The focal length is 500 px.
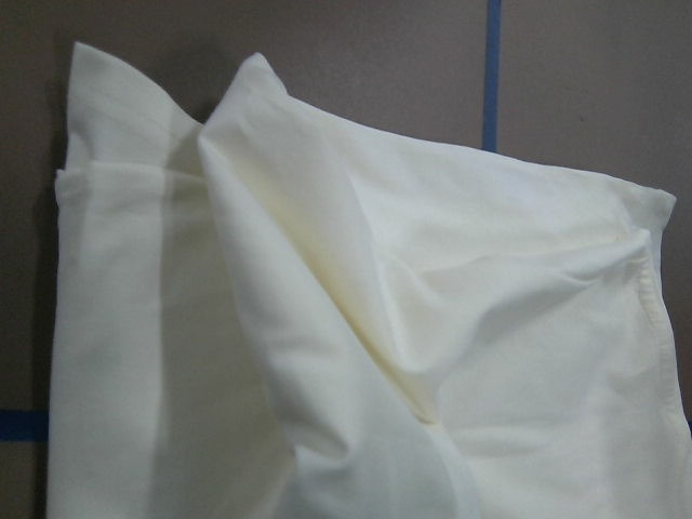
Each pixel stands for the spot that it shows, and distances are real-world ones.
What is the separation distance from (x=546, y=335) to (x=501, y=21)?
0.583ft

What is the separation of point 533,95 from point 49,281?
0.858 feet

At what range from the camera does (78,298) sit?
0.17 m

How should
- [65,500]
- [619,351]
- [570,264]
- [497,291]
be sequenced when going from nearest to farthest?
[65,500]
[497,291]
[570,264]
[619,351]

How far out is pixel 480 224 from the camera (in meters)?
0.25

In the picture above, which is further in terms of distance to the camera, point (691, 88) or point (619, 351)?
point (691, 88)

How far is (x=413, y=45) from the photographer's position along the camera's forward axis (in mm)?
254

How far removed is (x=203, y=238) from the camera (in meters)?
0.19

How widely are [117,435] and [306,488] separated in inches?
2.56

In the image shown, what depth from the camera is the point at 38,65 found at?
0.18 meters

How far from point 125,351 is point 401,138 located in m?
0.15

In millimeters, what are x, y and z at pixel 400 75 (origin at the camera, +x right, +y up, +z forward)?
(27, 92, 248)

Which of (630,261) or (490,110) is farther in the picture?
(630,261)

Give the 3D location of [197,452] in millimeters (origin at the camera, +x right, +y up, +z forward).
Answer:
(-53, -67, 177)

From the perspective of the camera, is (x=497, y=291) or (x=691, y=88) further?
(x=691, y=88)

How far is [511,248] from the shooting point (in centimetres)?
25.8

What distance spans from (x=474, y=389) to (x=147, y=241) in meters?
0.16

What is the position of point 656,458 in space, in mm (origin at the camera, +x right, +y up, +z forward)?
(180, -114, 291)

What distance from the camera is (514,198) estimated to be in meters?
0.26

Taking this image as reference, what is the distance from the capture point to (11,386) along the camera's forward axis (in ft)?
0.53

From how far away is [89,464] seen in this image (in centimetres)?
16.2

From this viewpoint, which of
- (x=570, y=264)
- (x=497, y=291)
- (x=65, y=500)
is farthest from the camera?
(x=570, y=264)

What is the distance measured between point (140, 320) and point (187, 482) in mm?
59
